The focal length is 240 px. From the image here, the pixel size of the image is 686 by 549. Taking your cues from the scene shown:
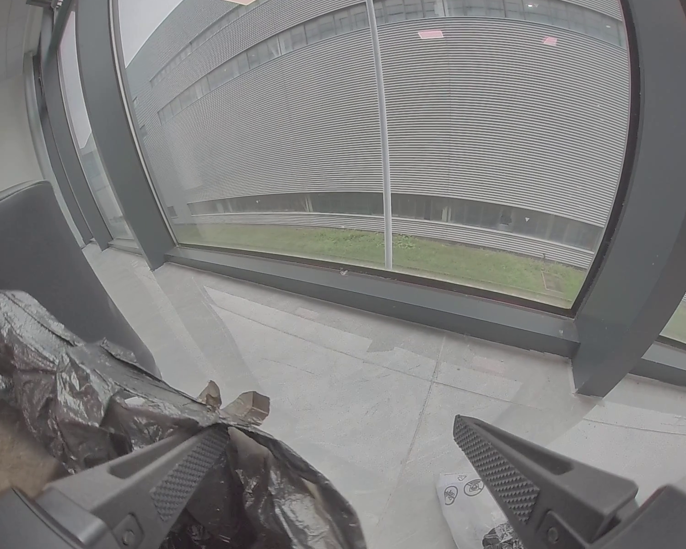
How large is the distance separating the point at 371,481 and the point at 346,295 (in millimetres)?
362

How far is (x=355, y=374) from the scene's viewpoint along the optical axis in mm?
377

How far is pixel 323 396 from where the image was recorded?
0.345 metres

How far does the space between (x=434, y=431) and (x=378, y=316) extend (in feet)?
0.839

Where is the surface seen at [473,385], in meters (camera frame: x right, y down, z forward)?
(0.214, 0.175, 0.328)

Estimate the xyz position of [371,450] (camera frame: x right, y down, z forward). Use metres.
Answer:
(0.041, 0.238, 0.269)

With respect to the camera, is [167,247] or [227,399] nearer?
[227,399]

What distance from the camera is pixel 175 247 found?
36.10 inches

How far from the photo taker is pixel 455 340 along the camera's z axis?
0.413 meters

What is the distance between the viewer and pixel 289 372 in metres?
0.392

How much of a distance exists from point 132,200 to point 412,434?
3.794 ft

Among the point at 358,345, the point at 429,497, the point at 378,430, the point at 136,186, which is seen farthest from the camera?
the point at 136,186

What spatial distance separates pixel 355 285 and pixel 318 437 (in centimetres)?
31.8

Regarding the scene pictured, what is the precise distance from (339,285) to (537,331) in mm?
412

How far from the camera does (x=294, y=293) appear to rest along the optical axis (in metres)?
0.594

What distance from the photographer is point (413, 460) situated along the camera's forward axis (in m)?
0.250

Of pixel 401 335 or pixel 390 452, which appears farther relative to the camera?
pixel 401 335

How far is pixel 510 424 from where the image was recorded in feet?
0.864

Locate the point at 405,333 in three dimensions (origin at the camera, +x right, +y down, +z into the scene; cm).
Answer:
(12.2, 11.3, 44.2)

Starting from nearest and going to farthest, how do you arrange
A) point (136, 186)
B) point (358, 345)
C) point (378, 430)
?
point (378, 430), point (358, 345), point (136, 186)

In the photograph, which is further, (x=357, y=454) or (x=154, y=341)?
(x=154, y=341)

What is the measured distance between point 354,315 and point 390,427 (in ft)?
0.816

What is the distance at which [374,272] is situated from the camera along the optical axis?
1.815 feet
